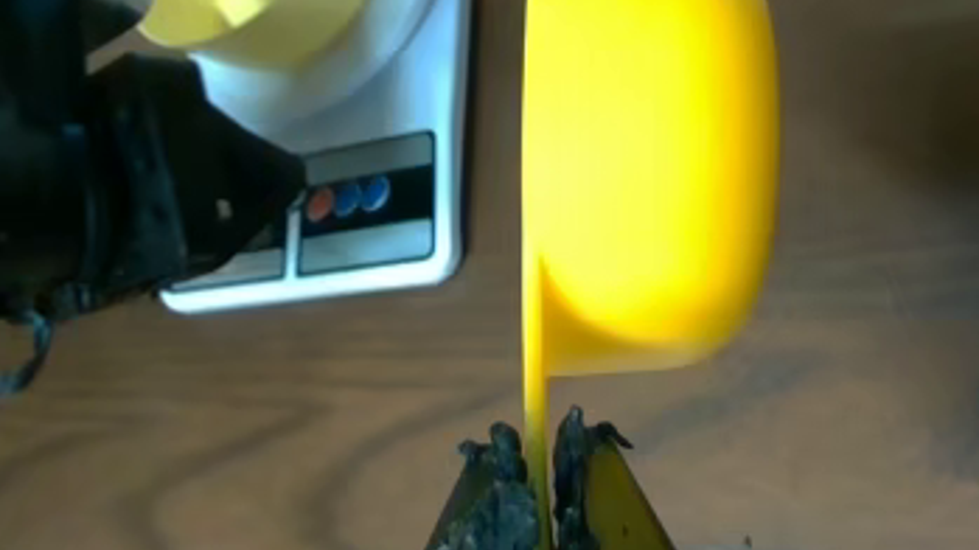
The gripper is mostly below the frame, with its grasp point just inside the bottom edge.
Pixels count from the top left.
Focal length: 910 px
* **gripper-frame offset to the bright yellow scoop near 649,74:** Right: 14 mm / up: 41 mm / forward: 24 mm
* **the scale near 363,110 lateral position vs fingertips:** Left: 69 mm
* **range to the scale:** 397 mm
